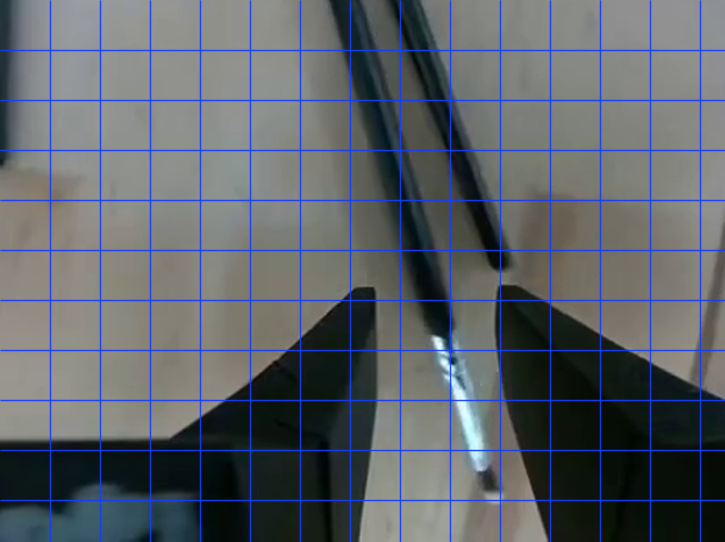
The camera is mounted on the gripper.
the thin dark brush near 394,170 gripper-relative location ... 0.010 meters left, 0.026 meters up, 0.012 meters forward
